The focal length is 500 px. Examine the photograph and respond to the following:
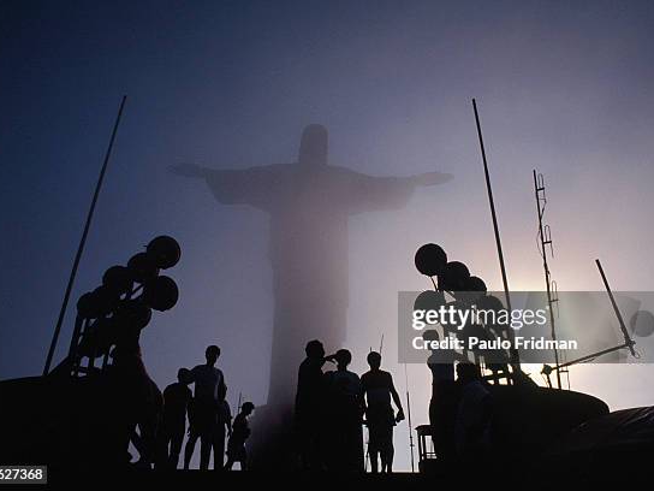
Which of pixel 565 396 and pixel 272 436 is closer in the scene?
pixel 565 396

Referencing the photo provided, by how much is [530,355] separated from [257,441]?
6.45 m

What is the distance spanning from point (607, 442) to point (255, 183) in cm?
1331

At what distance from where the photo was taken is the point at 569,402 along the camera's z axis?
592 centimetres

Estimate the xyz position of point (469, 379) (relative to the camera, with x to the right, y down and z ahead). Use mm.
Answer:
(1520, 1430, 5357)

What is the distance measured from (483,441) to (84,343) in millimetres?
5040

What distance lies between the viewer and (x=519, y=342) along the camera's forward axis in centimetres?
902

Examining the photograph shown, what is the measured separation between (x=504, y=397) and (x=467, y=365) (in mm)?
698

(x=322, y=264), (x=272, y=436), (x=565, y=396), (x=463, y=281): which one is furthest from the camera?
(x=322, y=264)

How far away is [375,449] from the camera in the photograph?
696 cm

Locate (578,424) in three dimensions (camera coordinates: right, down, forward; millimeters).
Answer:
(2904, 2058, 5774)

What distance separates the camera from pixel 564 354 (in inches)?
535

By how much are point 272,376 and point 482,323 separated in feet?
26.2

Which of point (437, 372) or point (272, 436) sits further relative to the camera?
point (272, 436)

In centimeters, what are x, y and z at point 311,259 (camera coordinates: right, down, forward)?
(-43, 39, 1421)

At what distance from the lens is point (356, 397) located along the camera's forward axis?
270 inches

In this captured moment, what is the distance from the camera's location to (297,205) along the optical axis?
15235 millimetres

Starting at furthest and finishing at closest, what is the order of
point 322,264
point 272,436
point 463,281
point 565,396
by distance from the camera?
point 322,264
point 272,436
point 463,281
point 565,396

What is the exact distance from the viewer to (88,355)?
21.9 ft

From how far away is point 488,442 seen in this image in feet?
15.5

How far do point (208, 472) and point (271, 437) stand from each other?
8.35m

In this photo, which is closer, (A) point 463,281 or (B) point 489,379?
(B) point 489,379

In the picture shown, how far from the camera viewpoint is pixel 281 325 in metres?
13.7
